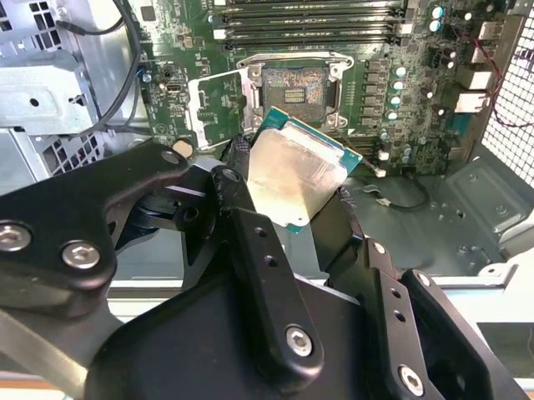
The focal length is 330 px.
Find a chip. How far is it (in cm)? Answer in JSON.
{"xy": [296, 175], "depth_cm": 14.2}
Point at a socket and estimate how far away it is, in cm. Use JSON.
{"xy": [294, 87], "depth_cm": 30.0}
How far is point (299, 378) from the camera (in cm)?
5.7
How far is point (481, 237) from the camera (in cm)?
25.0
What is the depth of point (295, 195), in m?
0.15
